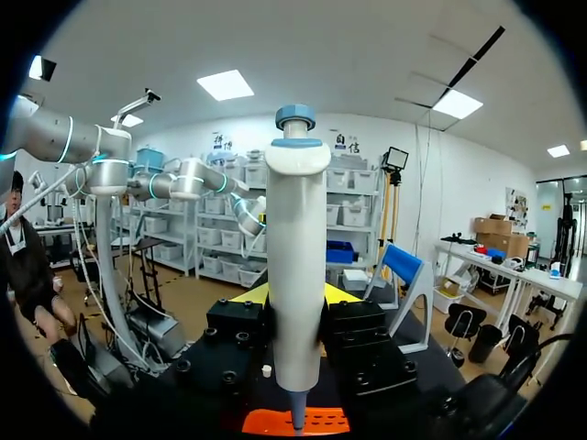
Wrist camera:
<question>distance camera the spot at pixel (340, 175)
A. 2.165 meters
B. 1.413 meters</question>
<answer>A</answer>
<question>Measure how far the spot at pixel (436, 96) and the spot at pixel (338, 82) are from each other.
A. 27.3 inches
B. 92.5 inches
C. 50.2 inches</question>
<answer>C</answer>
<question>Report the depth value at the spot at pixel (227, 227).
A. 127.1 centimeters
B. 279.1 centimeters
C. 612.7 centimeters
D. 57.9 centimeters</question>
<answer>B</answer>
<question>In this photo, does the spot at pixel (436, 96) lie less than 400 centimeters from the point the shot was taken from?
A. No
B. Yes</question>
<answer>B</answer>
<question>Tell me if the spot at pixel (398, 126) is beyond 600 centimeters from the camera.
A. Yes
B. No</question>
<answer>B</answer>
